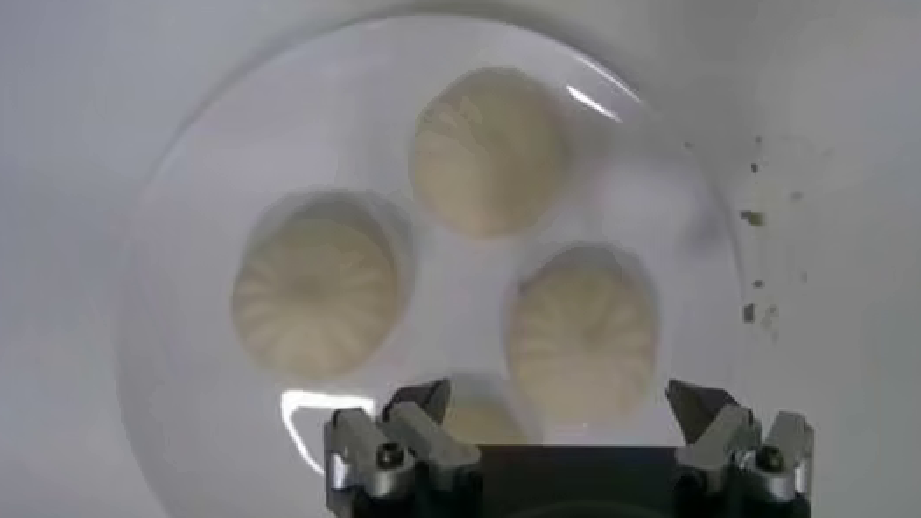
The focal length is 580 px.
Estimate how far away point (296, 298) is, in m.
0.282
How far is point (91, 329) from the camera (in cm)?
27.6
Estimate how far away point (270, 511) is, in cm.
27.6
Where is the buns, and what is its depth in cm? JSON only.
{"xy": [494, 151], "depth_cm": 28.9}
